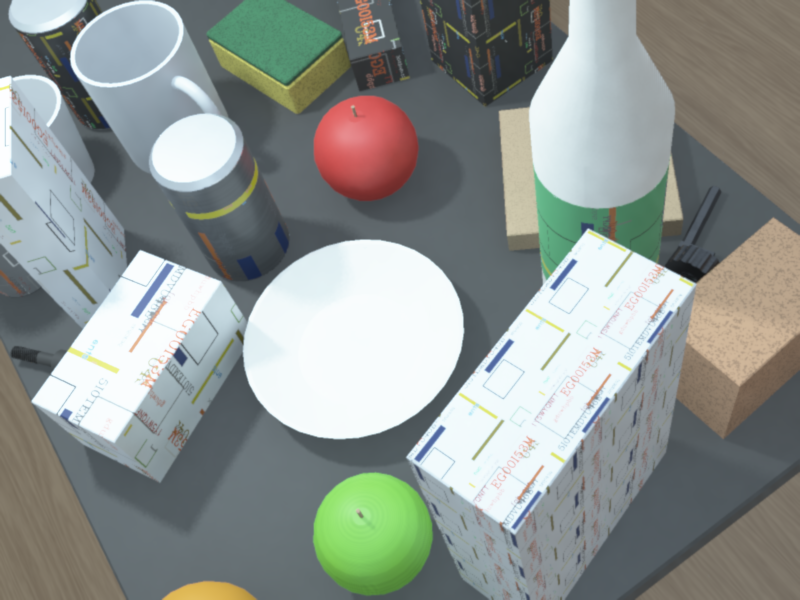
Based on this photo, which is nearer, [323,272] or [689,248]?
[689,248]

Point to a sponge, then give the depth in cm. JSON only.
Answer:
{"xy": [280, 51], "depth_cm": 77.7}

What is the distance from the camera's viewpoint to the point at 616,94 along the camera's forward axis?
458 mm

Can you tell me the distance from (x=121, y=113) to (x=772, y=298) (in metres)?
0.485

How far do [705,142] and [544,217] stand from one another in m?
1.287

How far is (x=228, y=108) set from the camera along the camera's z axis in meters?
0.810

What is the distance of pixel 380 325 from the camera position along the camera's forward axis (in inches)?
26.32

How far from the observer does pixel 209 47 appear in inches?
33.63

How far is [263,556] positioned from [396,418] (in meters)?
0.122

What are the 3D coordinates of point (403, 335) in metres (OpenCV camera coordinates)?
(0.002, 0.025, 0.661)

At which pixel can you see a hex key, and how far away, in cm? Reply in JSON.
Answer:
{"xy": [701, 218], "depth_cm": 66.3}

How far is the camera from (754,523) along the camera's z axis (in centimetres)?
136.8

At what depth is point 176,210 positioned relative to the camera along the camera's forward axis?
2.124 ft

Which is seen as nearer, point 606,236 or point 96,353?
point 606,236

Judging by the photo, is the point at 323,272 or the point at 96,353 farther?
the point at 323,272

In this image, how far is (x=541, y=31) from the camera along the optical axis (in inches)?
29.04

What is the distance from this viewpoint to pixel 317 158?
69.8 centimetres

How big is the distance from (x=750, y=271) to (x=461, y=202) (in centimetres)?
23.4

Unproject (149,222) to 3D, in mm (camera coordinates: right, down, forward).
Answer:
(-203, -63, 760)
